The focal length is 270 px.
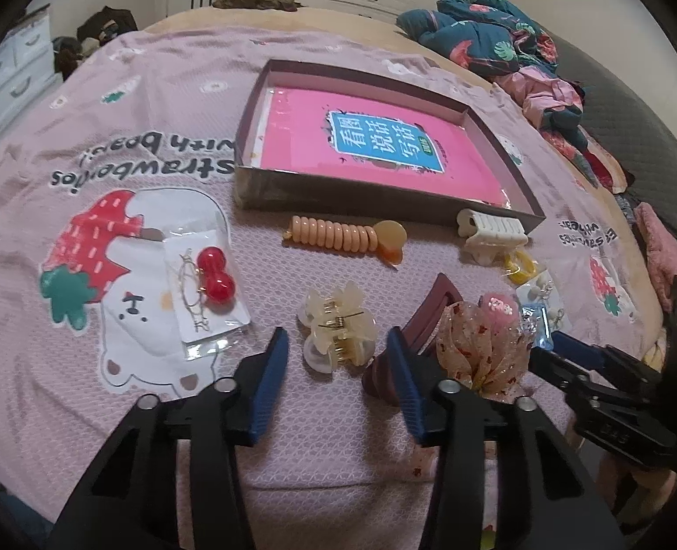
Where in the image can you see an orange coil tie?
(336, 232)

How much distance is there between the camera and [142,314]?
4.80 inches

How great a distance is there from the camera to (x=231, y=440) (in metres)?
0.061

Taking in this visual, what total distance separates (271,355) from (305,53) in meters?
0.482

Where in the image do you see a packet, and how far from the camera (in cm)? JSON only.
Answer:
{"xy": [214, 276], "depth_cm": 13.2}

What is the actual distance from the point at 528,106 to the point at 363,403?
3.360 feet

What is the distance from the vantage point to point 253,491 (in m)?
0.096

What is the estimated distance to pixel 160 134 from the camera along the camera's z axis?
180 millimetres

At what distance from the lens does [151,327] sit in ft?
0.394

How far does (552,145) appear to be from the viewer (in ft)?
1.940

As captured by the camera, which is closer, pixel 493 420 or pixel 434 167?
pixel 493 420

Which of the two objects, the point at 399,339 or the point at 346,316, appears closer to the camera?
the point at 399,339

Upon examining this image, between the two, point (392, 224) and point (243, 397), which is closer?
point (243, 397)

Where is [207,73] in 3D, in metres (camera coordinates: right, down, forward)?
(-0.177, -0.272, 0.257)

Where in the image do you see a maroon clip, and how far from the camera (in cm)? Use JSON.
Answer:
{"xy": [428, 317], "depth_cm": 15.0}

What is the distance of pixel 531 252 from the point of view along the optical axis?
0.241m

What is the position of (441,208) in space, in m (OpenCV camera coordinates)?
(0.081, -0.052, 0.197)

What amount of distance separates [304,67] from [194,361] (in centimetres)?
34.0

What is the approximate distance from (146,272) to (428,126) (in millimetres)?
363

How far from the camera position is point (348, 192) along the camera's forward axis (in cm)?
17.5

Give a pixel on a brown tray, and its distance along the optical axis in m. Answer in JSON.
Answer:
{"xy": [266, 192], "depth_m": 0.169}
